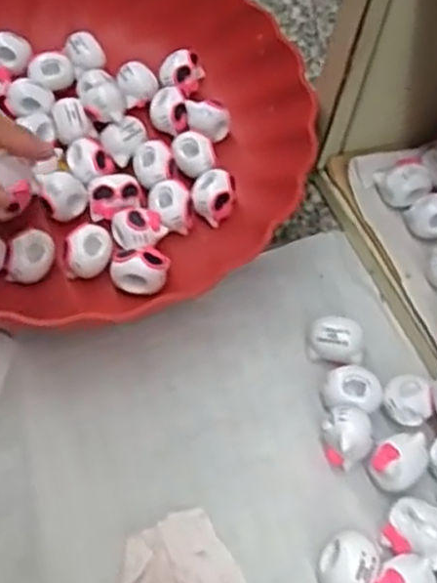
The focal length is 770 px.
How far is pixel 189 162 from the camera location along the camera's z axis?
0.396 metres

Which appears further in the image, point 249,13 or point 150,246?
point 249,13

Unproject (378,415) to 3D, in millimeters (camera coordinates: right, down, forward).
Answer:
(70, 53, 341)

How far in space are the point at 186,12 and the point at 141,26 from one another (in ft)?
0.103

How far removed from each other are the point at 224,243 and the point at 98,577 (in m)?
0.167

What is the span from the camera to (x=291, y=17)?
49.0 cm

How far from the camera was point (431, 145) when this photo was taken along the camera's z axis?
15.76 inches

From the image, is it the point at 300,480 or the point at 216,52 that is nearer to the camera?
the point at 300,480

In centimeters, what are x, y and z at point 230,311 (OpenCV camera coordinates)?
(0.6, 0.9, 37.2)

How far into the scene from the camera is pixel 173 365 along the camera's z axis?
354mm

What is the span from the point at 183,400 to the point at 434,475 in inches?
4.35

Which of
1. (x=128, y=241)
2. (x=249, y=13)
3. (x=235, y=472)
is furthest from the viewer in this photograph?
(x=249, y=13)

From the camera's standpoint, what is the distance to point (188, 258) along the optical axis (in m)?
0.386

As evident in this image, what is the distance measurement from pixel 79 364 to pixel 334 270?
132 millimetres

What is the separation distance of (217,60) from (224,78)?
13 mm

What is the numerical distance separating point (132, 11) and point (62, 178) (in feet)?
0.454

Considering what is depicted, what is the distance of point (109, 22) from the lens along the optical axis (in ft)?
1.481

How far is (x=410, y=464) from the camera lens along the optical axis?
0.322 metres

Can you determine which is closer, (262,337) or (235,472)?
(235,472)

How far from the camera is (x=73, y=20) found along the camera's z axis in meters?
0.447

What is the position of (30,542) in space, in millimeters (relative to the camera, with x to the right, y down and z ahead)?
(-74, 98, 308)

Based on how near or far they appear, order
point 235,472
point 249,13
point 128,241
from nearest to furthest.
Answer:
point 235,472, point 128,241, point 249,13

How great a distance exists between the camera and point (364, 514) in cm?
32.6
